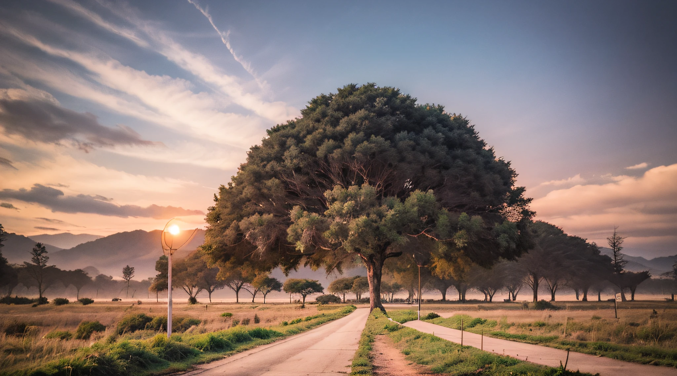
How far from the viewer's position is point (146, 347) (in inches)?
455

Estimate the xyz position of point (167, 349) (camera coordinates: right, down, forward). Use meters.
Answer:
(-5.55, 5.24, 11.73)

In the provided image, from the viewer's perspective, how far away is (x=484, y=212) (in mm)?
30656

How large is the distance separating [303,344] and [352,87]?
21.7 m

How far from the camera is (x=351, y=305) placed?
6556 centimetres

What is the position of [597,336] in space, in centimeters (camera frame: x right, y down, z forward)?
(1105, 633, 1538)

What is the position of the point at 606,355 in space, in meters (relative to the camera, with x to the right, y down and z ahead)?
(8.42, 5.25, 11.33)

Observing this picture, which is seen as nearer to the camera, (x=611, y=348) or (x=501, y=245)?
(x=611, y=348)

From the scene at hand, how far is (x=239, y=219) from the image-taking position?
98.9 ft

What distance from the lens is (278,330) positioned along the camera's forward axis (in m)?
22.7

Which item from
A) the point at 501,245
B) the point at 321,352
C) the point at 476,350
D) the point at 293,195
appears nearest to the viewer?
the point at 476,350

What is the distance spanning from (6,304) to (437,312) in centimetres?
7672

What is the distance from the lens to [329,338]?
18.8 m

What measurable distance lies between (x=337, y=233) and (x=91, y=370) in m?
16.5

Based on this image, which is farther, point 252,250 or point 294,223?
point 252,250

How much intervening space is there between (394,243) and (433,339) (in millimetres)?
10419

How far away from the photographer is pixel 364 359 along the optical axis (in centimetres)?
1131

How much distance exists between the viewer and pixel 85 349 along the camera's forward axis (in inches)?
383

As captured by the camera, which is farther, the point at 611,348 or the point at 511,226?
the point at 511,226

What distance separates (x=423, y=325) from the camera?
947 inches

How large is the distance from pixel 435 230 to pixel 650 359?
642 inches

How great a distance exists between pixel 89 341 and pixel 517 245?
31.0 metres

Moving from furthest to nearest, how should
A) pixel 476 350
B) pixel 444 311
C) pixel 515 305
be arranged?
pixel 515 305 → pixel 444 311 → pixel 476 350
